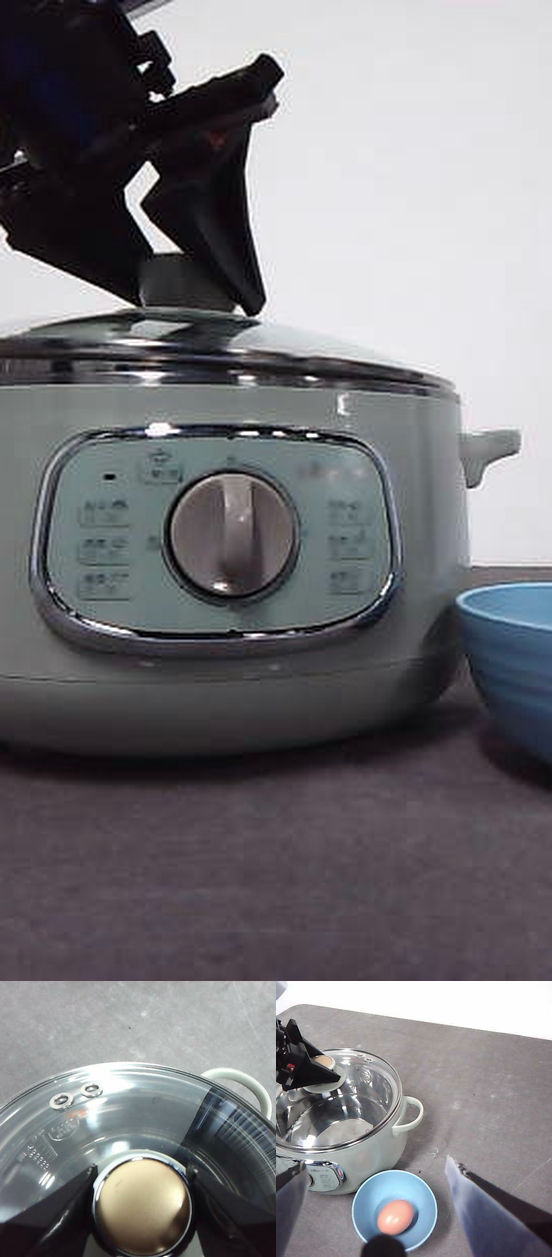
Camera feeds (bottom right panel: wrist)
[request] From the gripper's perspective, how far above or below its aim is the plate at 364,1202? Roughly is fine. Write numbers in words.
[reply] nineteen centimetres down
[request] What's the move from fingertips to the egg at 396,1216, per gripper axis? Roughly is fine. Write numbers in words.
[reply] two centimetres to the right, twenty centimetres down and eighteen centimetres forward
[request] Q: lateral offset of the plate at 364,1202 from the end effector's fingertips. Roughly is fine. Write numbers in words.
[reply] two centimetres to the left
